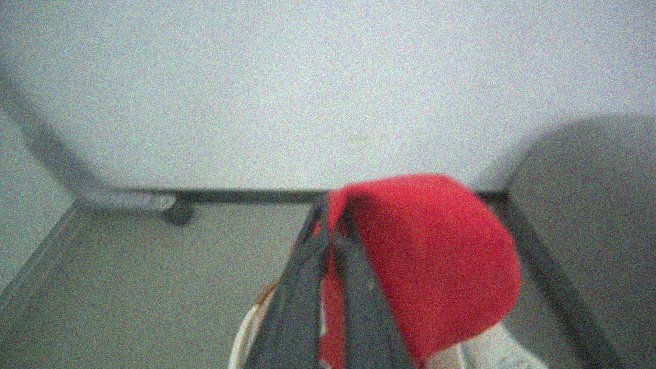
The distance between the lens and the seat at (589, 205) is 418 millimetres.
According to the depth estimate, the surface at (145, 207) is 542 millimetres from the camera.
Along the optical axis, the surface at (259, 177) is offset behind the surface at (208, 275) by 79 millimetres.
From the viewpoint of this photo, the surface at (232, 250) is 556 millimetres away.
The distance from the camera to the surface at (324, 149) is 548 millimetres.
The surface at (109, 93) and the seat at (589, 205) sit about 877 millimetres from each other.
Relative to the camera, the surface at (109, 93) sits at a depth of 423 millimetres.
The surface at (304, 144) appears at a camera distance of 532 millimetres.
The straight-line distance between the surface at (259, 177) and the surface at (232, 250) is 179 millimetres.
